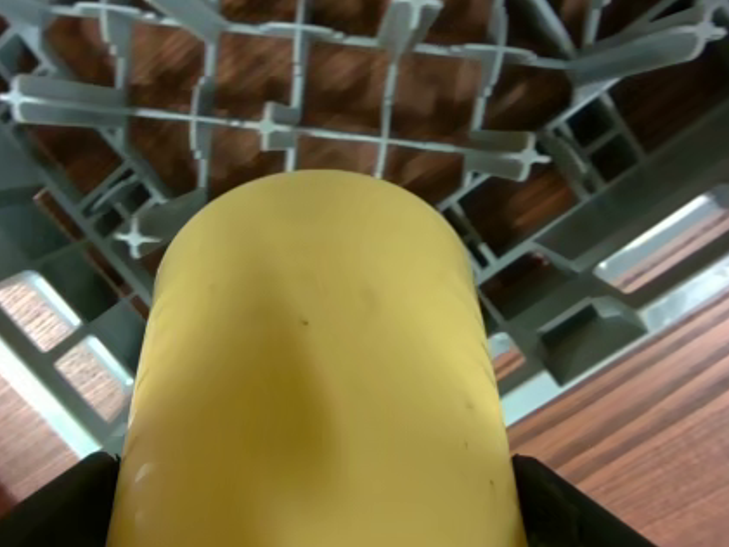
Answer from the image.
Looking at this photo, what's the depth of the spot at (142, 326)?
Somewhere near 0.240 meters.
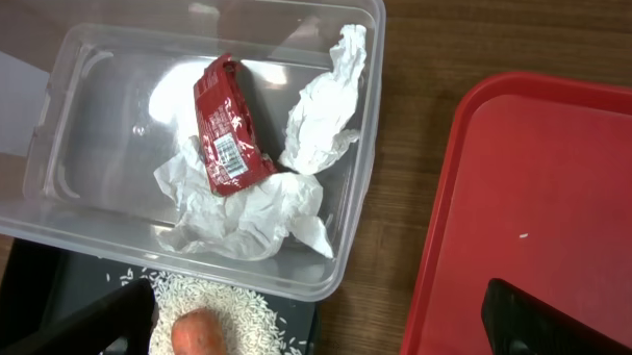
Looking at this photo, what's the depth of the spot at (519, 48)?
Somewhere near 0.280 meters.
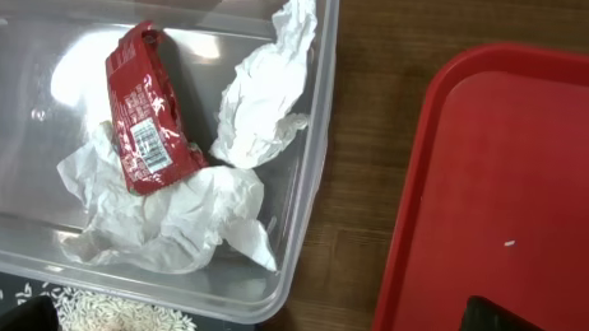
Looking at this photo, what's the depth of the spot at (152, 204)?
Somewhere near 0.265 meters.
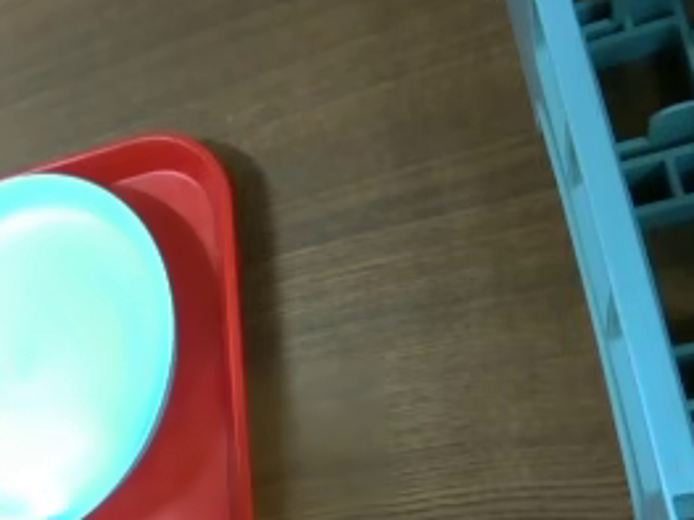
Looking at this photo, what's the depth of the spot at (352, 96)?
Somewhere near 0.400 meters.
